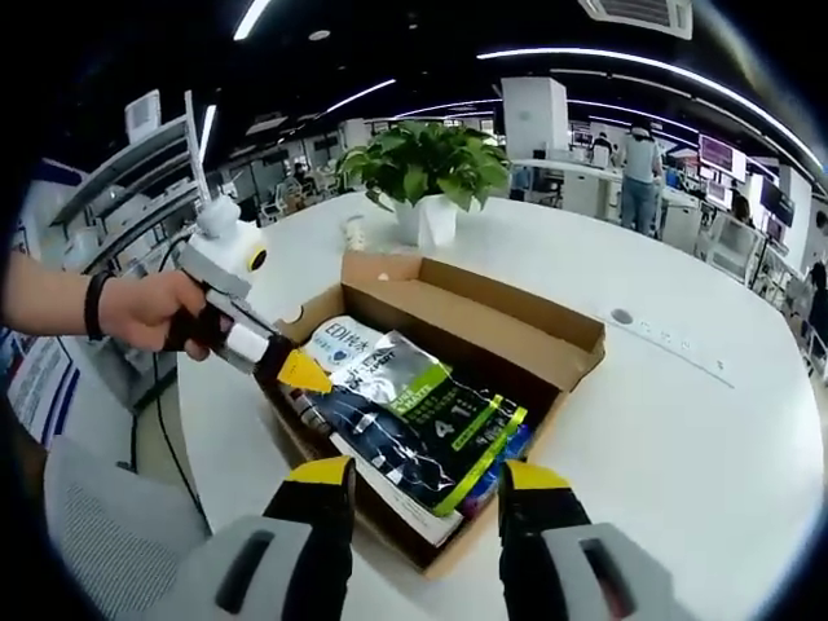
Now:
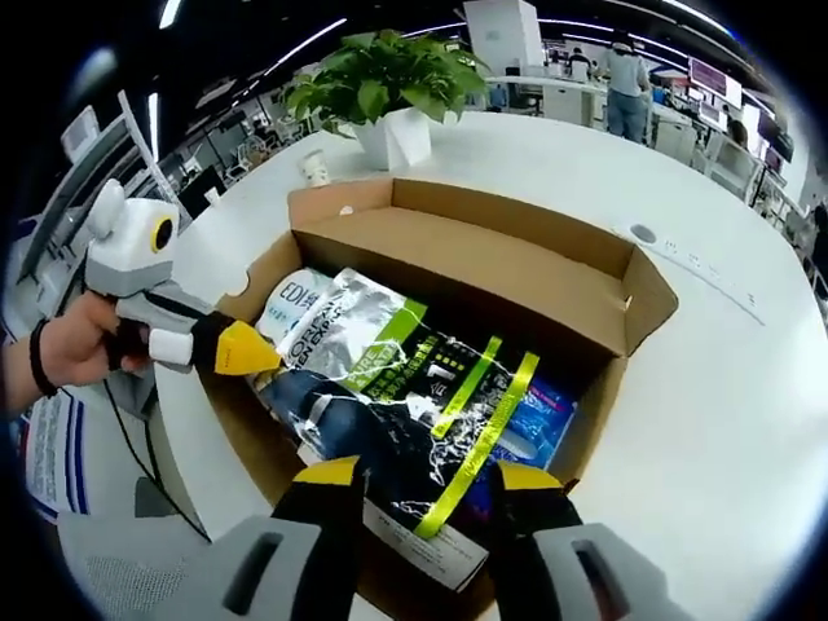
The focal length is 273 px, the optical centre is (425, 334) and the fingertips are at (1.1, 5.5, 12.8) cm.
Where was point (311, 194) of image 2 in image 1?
[357, 258]
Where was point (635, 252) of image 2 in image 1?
[601, 330]
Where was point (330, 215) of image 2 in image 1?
[371, 278]
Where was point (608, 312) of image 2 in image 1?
[567, 369]
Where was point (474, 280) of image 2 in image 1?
[477, 341]
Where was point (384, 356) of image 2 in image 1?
[420, 395]
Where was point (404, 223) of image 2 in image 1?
[426, 294]
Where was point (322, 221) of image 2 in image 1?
[365, 282]
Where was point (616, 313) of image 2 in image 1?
[574, 371]
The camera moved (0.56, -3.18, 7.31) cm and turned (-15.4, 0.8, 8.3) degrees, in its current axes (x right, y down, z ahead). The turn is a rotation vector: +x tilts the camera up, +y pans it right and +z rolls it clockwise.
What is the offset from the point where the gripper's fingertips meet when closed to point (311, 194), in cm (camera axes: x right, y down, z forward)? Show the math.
In image 1: (357, 258)
Lens distortion: too large to triangulate
Depth by eye ≈ 23.9 cm
Right of the camera ≈ -11.9 cm
Down from the camera ≈ -14.5 cm
From the fingertips = (right, down, depth) - fingertips = (-11.9, -14.5, 23.9) - (1.1, 5.5, 12.8) = (-13.0, -20.0, 11.1) cm
If I closed now, would that point be between the fingertips? no
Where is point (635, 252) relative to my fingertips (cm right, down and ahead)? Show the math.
In image 1: (601, 330)
Lens distortion: too large to triangulate
Depth by eye ≈ 17.9 cm
Right of the camera ≈ 18.3 cm
Down from the camera ≈ -7.1 cm
From the fingertips = (right, down, depth) - fingertips = (18.3, -7.1, 17.9) - (1.1, 5.5, 12.8) = (17.2, -12.6, 5.1) cm
If I closed now, would that point be between the fingertips? no
